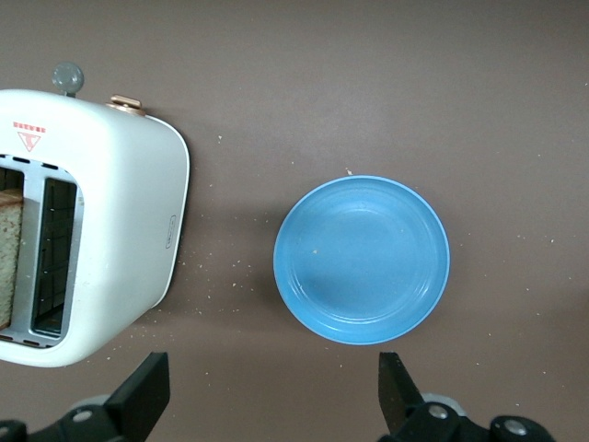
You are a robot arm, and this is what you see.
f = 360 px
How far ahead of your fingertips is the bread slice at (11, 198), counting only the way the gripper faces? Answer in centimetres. 10.9 centimetres
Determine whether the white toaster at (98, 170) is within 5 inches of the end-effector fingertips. No
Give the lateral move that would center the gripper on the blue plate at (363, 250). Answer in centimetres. Right by 8.7 centimetres
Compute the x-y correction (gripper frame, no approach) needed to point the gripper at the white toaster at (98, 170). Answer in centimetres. Left by 13.9 centimetres / up by 9.4 centimetres
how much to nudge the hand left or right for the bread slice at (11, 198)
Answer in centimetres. Left by 20.6 centimetres
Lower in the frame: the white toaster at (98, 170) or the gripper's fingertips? The gripper's fingertips
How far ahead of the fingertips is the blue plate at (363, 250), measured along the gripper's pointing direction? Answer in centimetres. 26.0 centimetres
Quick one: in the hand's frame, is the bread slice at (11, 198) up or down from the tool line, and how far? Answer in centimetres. Up by 7.3 centimetres
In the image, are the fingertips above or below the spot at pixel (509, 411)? Above
